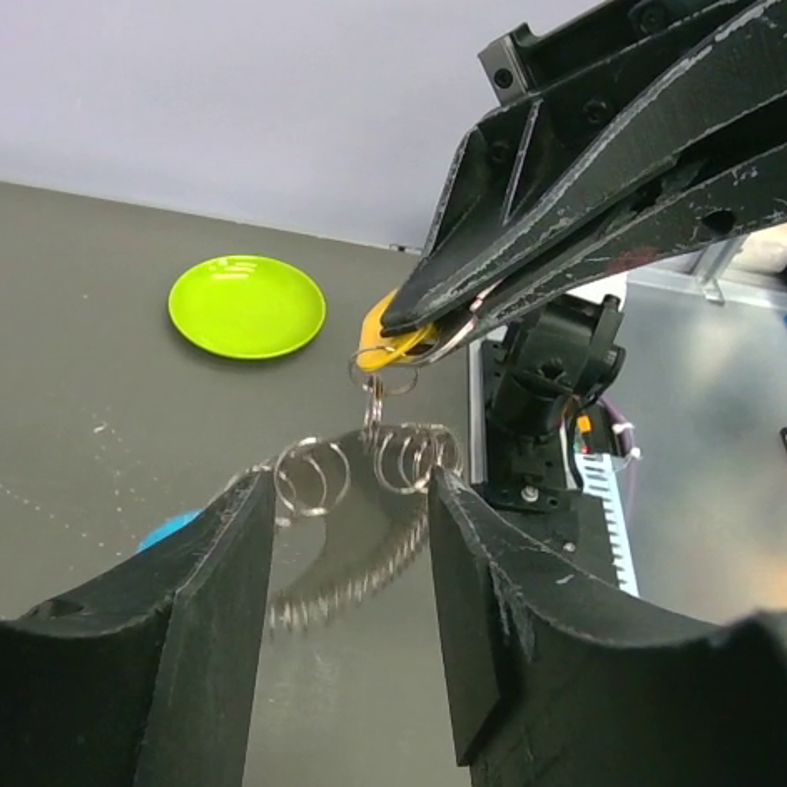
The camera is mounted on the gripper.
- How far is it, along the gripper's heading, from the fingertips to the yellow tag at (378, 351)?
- 3.5 centimetres
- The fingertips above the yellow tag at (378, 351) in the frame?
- no
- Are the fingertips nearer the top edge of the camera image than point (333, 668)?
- yes
